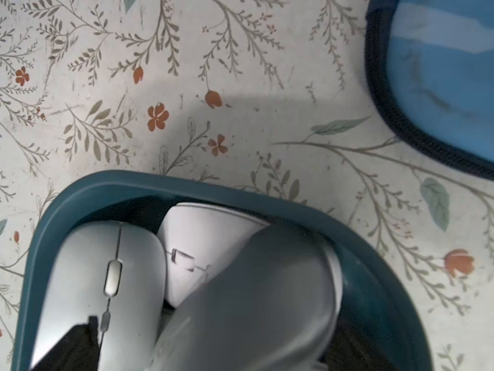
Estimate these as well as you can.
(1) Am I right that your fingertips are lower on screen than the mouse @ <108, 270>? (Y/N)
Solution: Y
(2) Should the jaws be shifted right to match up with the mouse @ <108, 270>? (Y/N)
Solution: N
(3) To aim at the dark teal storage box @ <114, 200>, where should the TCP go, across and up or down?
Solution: Left: 5 cm, then up: 0 cm
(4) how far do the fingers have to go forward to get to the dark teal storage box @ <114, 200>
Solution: About 7 cm
